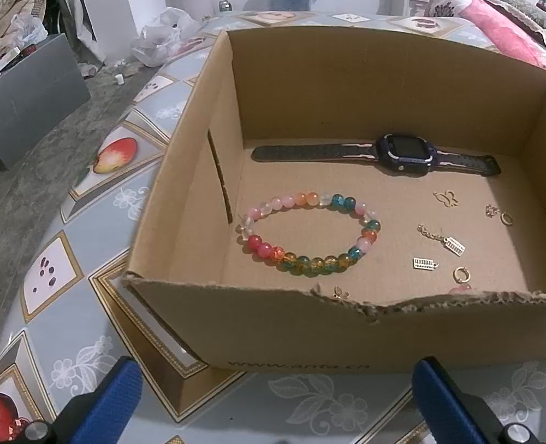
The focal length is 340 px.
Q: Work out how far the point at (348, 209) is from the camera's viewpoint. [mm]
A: 250 millimeters
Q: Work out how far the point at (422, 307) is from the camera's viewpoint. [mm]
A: 93 millimeters
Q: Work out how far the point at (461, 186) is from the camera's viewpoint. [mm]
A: 264 millimeters
